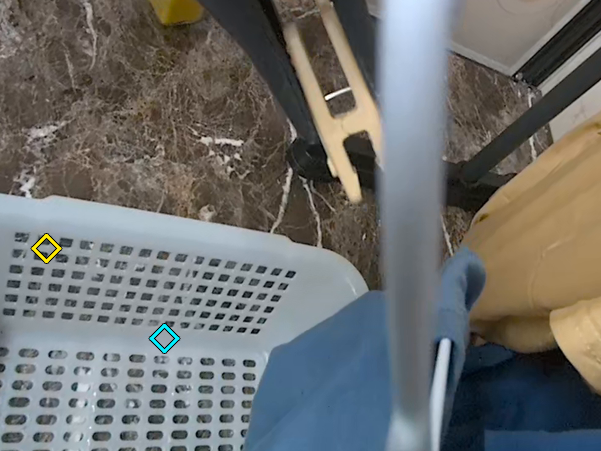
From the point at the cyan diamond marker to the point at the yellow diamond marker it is 11.1 cm.
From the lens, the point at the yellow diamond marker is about 35.3 cm away.
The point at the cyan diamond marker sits 43.2 cm from the camera.
